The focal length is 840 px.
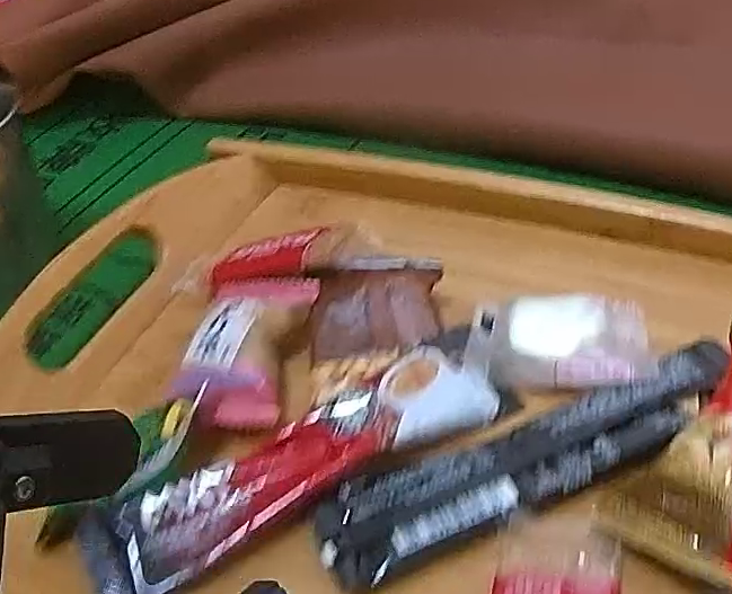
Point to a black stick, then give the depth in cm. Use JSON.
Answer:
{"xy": [512, 467], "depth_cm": 24.3}

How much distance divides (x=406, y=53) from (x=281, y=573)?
305mm

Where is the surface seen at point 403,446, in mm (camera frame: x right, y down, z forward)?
(11, 46, 256)

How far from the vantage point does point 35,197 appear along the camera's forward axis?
0.380m

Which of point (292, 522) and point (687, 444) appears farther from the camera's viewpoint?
point (292, 522)

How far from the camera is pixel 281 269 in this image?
12.60 inches

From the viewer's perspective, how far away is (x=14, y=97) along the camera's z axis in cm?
36.8

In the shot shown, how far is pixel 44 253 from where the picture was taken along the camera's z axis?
38.9 centimetres

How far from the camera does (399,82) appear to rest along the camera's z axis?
44.2 centimetres

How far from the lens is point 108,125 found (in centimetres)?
53.1

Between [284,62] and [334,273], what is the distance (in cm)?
21.1

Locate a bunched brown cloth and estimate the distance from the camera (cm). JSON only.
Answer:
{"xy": [625, 26], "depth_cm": 42.1}

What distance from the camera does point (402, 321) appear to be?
298 mm

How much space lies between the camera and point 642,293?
1.041 feet

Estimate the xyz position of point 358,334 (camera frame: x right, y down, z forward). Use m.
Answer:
(-0.003, 0.013, 0.299)

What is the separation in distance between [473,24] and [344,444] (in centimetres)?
28.1

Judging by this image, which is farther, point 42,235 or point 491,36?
point 491,36

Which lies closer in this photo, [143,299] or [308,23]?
[143,299]

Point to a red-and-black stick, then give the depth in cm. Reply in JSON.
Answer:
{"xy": [264, 488], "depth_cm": 24.9}

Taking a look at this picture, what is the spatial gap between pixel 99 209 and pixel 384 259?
0.666 ft
